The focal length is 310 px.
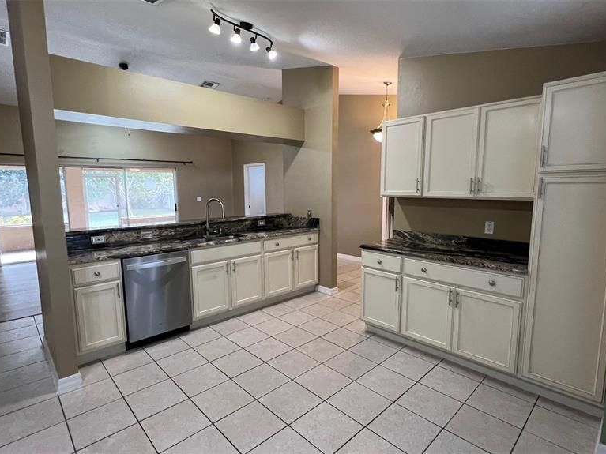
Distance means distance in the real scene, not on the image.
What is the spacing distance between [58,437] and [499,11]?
3.86 m

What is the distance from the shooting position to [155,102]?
9.95ft

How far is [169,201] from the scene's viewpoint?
779 centimetres

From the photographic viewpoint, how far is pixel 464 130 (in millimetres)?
2572

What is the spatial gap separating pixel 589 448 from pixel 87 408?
2.99 metres

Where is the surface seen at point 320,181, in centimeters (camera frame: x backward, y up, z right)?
(-420, 60, 22)

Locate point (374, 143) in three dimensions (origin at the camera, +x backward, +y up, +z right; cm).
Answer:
(-560, 149, 126)

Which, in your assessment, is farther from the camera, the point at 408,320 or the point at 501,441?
the point at 408,320

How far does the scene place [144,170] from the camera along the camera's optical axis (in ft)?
24.2

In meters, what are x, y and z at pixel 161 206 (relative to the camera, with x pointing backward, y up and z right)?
(-7.74, 0.52, -3.55)

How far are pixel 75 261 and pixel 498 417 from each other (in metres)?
3.12

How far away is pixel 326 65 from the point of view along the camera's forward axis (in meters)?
3.96

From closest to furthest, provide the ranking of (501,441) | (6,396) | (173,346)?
(501,441) → (6,396) → (173,346)

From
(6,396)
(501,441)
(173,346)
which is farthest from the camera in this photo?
(173,346)

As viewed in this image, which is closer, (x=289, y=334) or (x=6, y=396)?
(x=6, y=396)

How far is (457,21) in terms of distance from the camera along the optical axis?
2.39m

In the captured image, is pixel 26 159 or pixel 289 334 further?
pixel 289 334

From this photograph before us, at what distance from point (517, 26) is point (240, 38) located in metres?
2.29

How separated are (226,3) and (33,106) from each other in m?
1.58

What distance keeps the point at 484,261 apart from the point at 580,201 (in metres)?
0.66

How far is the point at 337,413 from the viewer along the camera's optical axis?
2.00 metres

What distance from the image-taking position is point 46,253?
2071mm

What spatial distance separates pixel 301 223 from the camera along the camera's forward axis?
439 cm
